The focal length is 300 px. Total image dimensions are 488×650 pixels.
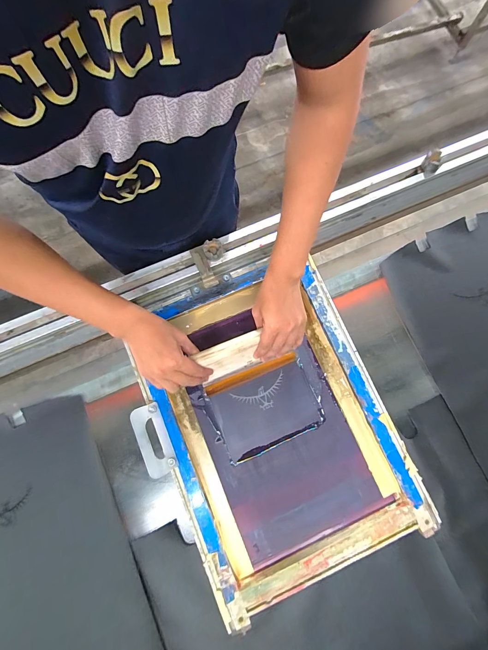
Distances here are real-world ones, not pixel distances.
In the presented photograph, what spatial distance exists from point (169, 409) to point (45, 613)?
0.372 meters

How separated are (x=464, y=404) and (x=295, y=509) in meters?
0.375

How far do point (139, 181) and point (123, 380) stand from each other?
391 millimetres

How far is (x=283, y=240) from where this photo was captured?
17.15 inches

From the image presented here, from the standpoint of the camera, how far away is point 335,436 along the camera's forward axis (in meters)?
0.555

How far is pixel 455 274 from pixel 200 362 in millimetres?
546

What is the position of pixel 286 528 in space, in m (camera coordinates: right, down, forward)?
(0.074, 0.354, 0.517)

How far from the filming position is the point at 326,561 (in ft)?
1.614

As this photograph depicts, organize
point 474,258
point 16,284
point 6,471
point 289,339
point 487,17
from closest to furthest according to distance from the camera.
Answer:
point 16,284 < point 289,339 < point 6,471 < point 474,258 < point 487,17

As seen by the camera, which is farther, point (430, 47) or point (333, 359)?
point (430, 47)

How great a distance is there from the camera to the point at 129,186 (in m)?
0.301

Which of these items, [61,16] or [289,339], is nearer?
[61,16]

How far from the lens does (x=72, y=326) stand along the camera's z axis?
582mm

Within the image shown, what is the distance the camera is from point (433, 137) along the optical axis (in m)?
1.506

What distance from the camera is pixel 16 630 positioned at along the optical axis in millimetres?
464

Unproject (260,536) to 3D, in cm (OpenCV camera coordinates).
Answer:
(2.9, 36.6, 51.7)

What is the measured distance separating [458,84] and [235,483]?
2111mm

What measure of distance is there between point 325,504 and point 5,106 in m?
0.638

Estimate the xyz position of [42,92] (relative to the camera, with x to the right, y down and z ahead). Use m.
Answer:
(-0.128, -0.148, 0.190)

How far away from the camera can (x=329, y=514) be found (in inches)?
20.59

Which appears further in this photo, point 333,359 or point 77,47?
point 333,359

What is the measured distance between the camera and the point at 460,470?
53.9 centimetres

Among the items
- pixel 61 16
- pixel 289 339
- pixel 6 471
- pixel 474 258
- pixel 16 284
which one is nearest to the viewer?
pixel 61 16
